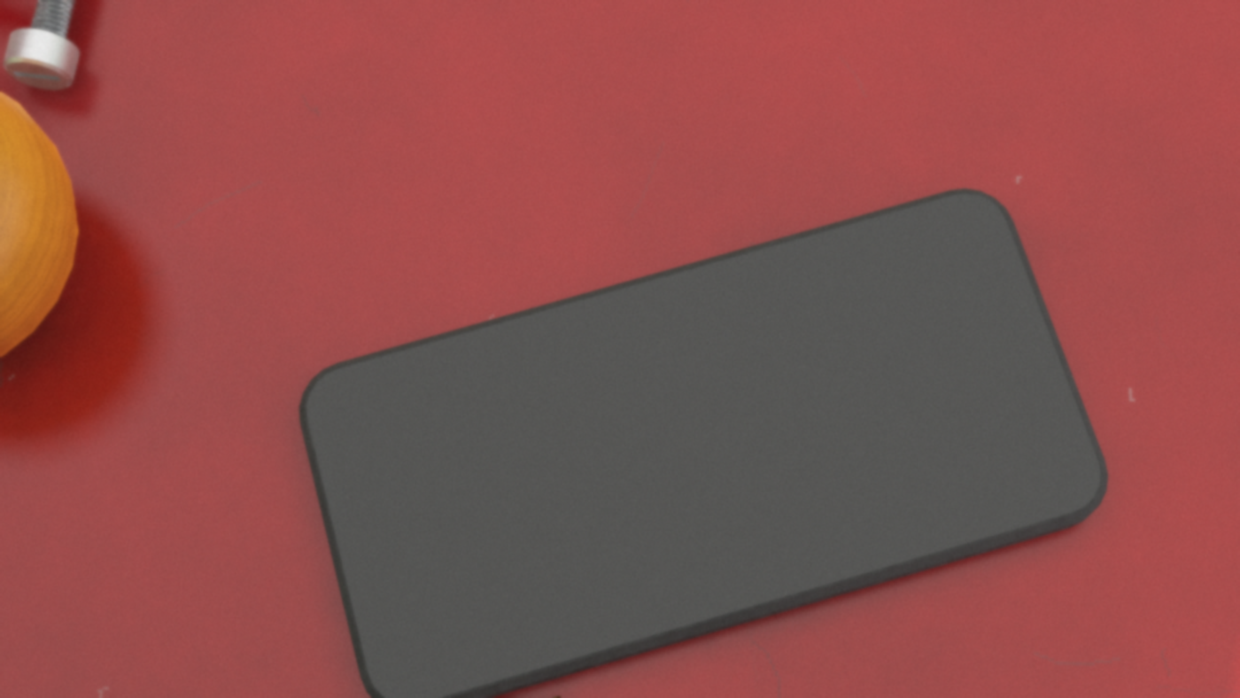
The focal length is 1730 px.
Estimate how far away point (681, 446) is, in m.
0.358
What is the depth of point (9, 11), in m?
0.403
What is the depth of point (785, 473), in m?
0.356
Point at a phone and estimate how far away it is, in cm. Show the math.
Pixel: (696, 449)
Opposite edges: (331, 553), (1061, 347)
Size in pixels = sqrt((1061 - 331)**2 + (553 - 347)**2) = 759 px
True size ~ 15.7 cm
Distance from the camera = focal length * true size / size in pixels = 1730 * 15.7 / 759 = 35.8 cm
